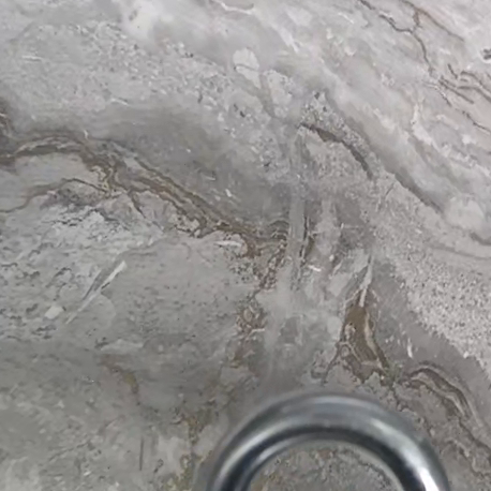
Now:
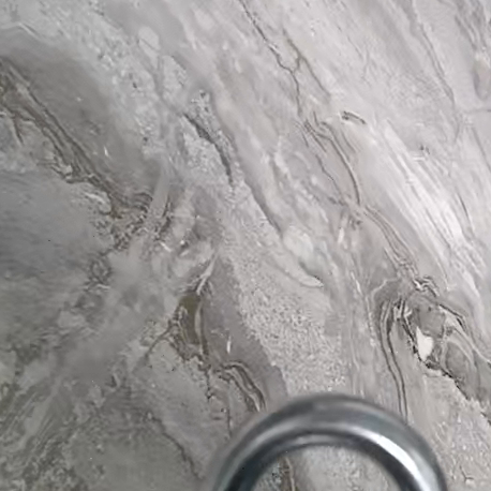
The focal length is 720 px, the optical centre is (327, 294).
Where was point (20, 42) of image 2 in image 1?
[118, 117]
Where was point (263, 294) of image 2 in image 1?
[436, 283]
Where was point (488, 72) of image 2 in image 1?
out of view
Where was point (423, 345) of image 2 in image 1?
out of view
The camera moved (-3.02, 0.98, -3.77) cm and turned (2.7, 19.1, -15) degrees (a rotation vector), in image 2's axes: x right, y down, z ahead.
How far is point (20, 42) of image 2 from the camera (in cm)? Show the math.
Match in image 1: (118, 117)
Lens distortion: small, but non-square pixels can throw off triangulation
Depth ~ 28.0 cm
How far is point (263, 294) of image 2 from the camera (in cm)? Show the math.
Match in image 1: (436, 283)
Lens distortion: small
Corrected for the turn = (436, 283) rotated by (-2.7, -19.1, 15) degrees = (191, 314)
Disparity in x = 191 - 263 = -72 px
Pixels from centre = 191 - 327 = -136 px
Depth = (focal length * move right - pixels from centre * move ahead) / disparity = (720 * (-3.02) - (-136) * (-3.77)) / (-72) = (-2174.4 - 512.72) / (-72) = -2687.12 / (-72) = 37.3 cm
